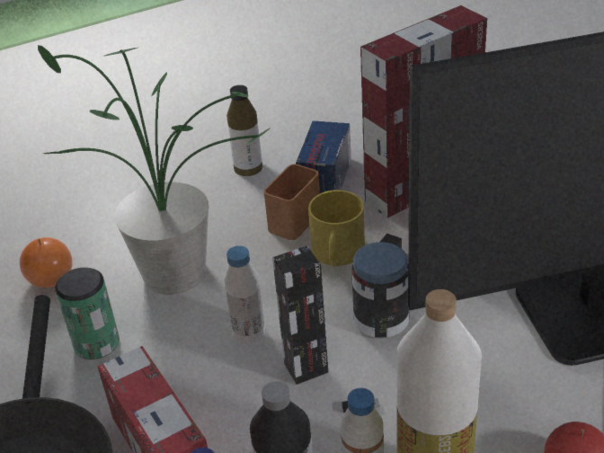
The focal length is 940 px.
How far from the camera would you say the mug @ (336,236) is? Round it. 1.4 m
I want the depth gap: how far behind the bottle @ (279,423) is the point at (459,36)? Round it. 0.4 m
Is the point at (58,337) in excess of 0.6 m from the lens? Return a boolean. true
how far away is the bottle @ (279,423) from the mug @ (336,236)
Round it. 0.4 m
How far does the camera sit from the point at (519,180)? Round it. 1.1 m
Does the gap between the lens and the point at (57,273) exceed 1 m? Return a boolean. true
What's the z-distance of the point at (329,93) from the camera? Round it. 1.8 m
Pick the farther one: the point at (132,439) or the point at (193,279). the point at (193,279)
